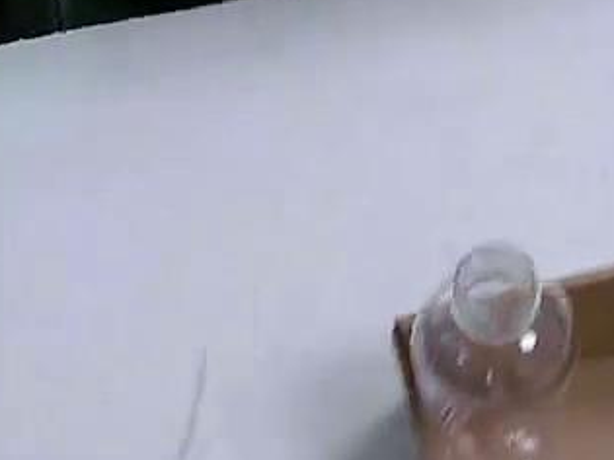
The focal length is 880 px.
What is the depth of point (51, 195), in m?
0.346
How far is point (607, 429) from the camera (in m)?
0.281
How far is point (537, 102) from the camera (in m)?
0.380
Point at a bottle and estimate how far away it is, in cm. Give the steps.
Pixel: (494, 351)
Opposite edges: (414, 364), (572, 364)
Size in pixels = 572 − 414 = 158 px
Actual size ≈ 3.9 cm
Distance from the camera = focal length × actual size / size in pixels = 880 × 3.9 / 158 = 21.7 cm
